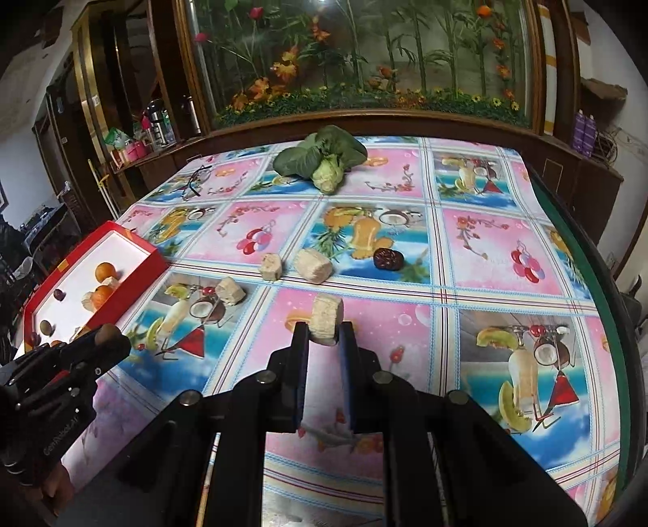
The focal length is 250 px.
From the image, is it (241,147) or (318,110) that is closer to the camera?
(318,110)

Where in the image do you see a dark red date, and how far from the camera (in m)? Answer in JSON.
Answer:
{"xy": [388, 258], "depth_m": 0.197}

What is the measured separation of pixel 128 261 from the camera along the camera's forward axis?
27.0 cm

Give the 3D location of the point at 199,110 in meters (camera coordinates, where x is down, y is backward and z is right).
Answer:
(-0.896, -1.099, -0.700)

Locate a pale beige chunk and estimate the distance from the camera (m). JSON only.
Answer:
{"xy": [326, 319], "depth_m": 0.109}

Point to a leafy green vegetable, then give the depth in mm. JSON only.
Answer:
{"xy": [324, 158], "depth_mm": 308}

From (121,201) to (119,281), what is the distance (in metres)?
2.202

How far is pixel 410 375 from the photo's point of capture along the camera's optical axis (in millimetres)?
135

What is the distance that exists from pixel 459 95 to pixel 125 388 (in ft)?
4.426

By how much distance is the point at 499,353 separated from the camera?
0.428 ft

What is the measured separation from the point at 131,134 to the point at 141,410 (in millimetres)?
2152

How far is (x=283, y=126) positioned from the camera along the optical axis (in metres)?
1.066

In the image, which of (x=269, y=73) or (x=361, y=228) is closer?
(x=361, y=228)

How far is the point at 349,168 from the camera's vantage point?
14.28 inches

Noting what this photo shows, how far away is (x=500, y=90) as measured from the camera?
69.1 centimetres

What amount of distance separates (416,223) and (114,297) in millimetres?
329

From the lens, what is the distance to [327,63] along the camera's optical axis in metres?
0.862

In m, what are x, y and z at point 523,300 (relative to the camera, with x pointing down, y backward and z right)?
(0.028, -0.154, 0.167)

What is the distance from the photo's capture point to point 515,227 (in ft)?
0.729

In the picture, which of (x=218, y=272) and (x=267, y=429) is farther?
(x=218, y=272)
